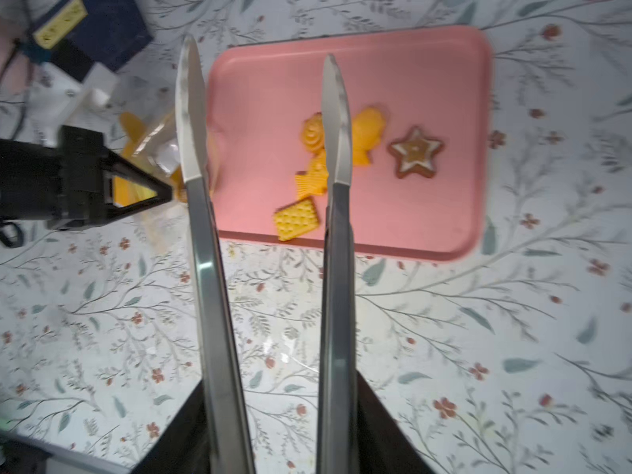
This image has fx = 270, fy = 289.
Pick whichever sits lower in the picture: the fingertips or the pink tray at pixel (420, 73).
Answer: the fingertips
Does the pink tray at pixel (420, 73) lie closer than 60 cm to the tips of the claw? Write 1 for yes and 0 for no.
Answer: 1
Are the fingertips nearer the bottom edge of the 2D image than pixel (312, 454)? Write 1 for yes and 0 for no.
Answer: 0
